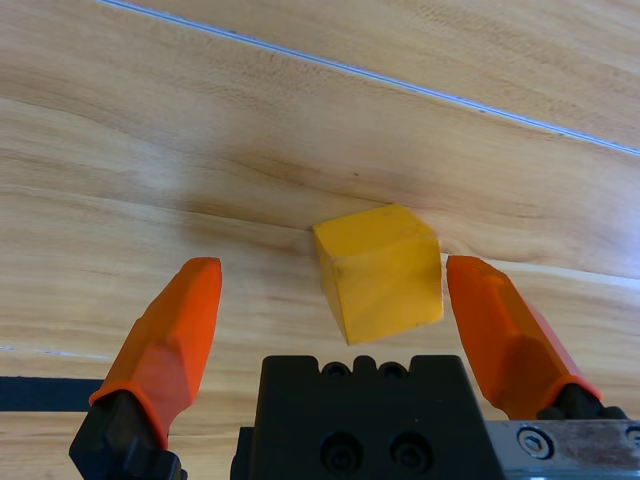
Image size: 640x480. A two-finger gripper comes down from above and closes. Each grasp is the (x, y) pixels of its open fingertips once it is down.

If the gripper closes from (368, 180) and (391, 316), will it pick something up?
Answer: Yes

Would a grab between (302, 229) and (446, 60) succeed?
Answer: No

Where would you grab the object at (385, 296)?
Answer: [[309, 328], [420, 173]]

